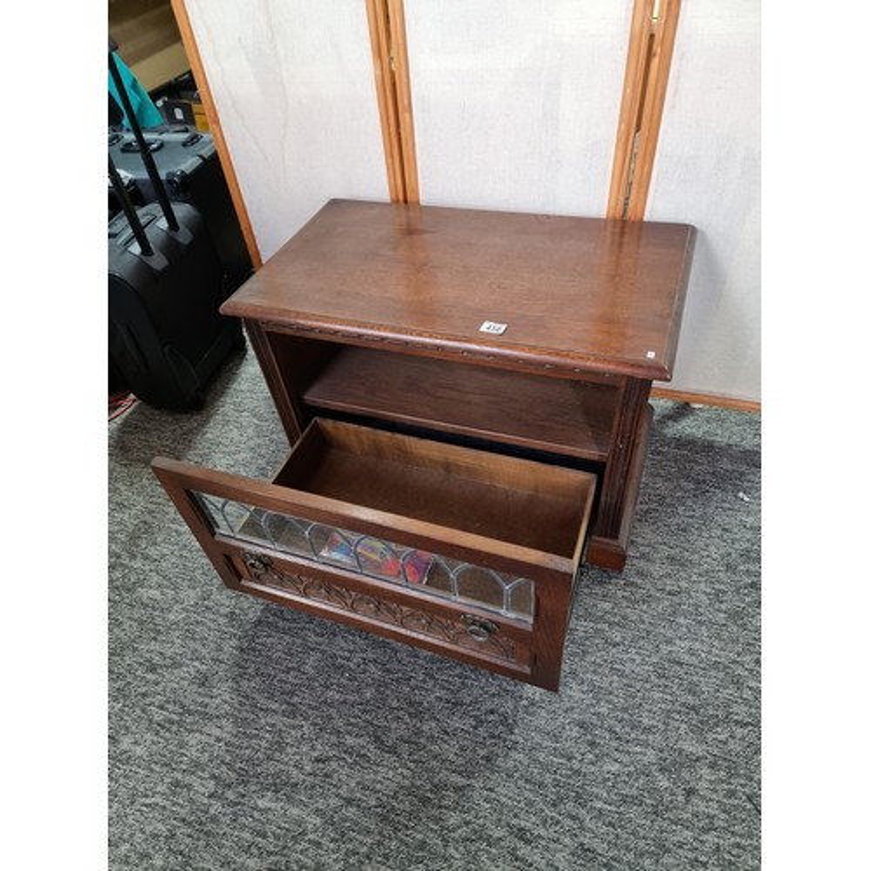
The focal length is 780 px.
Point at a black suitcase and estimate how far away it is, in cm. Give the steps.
Position in the image: (164, 295)
Opposite edges: (112, 44), (182, 406)
Apparent span = sqrt((182 - 112)^2 + (406 - 44)^2) = 369 px
Actual span ≈ 75.3 cm
Depth = focal length * actual span / apparent span = 780 * 75.3 / 369 = 159.2 cm
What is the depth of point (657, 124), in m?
1.24
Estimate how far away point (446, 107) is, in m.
1.33
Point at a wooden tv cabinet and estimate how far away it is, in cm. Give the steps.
Position in the image: (448, 420)
Opposite edges: (291, 603), (621, 222)
Apparent span = sqrt((621 - 291)^2 + (603 - 222)^2) = 504 px
Actual span ≈ 81.1 cm
Depth = focal length * actual span / apparent span = 780 * 81.1 / 504 = 125.5 cm
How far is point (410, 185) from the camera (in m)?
1.46
